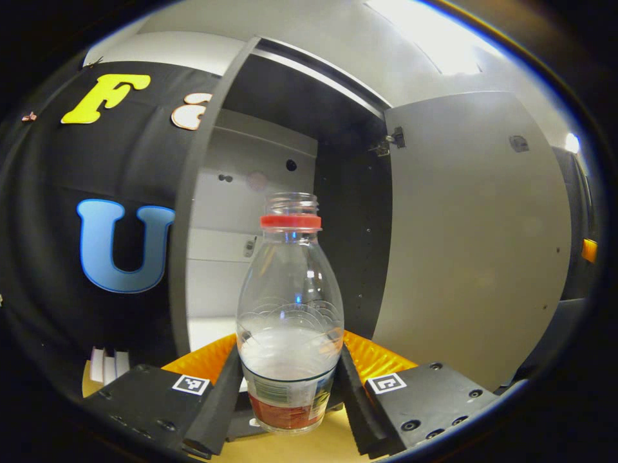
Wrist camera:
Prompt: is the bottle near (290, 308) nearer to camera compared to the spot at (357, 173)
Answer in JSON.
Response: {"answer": true}

